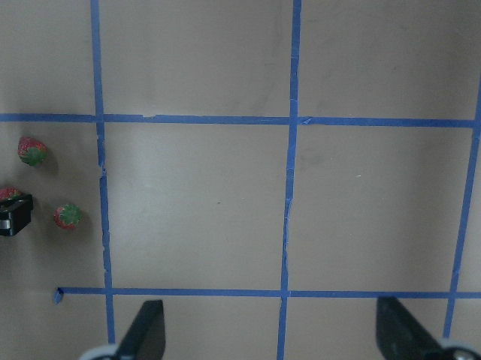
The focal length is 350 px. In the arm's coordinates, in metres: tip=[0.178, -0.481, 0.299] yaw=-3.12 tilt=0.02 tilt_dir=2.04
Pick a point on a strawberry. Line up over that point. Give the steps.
Strawberry: at (32, 151)
Where the gripper would land: (250, 196)
Error right in the image ≈ -0.263 m
Error up in the image ≈ 0.068 m
Image right, in the arm's axes = (cos(yaw), sin(yaw)) = (cos(-3.12), sin(-3.12)) = (-1.000, -0.022)
Image up, in the arm's axes = (-sin(yaw), cos(yaw)) = (0.022, -1.000)
Move = error right · image right + error up · image up = -0.263 · (-1.000, -0.022) + 0.068 · (0.022, -1.000) = (0.264, -0.062) m
Target = tip + move = (0.178, -0.481) + (0.264, -0.062) = (0.442, -0.543) m
Distance to move = √(0.264² + (-0.062)²) = 0.271 m
Lined up already (within 0.02 m)? 0.271 ≥ 0.02, so no
